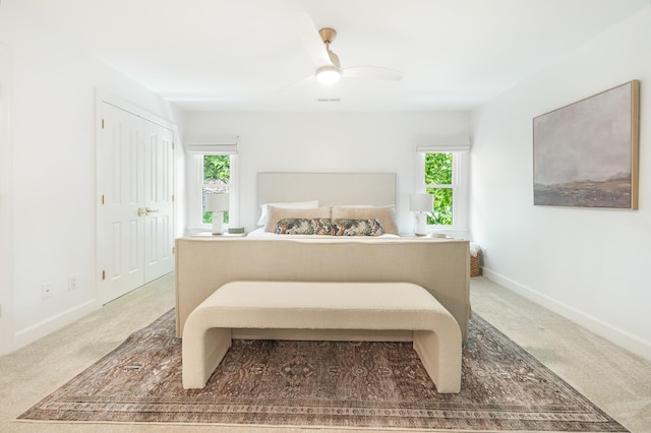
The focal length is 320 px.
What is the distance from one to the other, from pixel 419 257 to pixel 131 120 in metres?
3.31

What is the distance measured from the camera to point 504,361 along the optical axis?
6.53ft

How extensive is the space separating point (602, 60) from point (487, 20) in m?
1.02

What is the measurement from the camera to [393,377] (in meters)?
1.80

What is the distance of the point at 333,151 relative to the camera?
4809mm

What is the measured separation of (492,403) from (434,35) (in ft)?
8.43

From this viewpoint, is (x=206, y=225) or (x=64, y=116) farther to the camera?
(x=206, y=225)

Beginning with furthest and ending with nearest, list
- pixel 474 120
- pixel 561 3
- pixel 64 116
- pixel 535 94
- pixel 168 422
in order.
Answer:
pixel 474 120 → pixel 535 94 → pixel 64 116 → pixel 561 3 → pixel 168 422

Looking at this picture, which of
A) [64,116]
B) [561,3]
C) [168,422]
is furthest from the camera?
[64,116]

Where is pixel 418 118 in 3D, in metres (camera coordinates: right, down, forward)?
(1.41, -1.49, 4.77)

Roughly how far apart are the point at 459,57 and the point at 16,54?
11.4 ft

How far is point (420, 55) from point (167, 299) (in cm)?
343

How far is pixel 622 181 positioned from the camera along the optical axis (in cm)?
226

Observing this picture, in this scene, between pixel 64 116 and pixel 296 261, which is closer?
pixel 296 261

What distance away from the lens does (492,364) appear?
1955 millimetres

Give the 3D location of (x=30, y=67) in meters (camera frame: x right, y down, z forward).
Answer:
(-2.13, -1.08, 2.28)

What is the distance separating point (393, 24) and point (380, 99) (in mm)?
1788

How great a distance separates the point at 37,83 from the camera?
7.66 ft

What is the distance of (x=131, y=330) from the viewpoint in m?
2.45

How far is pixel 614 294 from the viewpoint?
236 cm

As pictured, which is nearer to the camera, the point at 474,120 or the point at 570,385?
the point at 570,385

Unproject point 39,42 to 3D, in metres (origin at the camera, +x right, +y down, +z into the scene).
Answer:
(-2.13, -1.30, 2.34)

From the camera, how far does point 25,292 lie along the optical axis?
2252mm
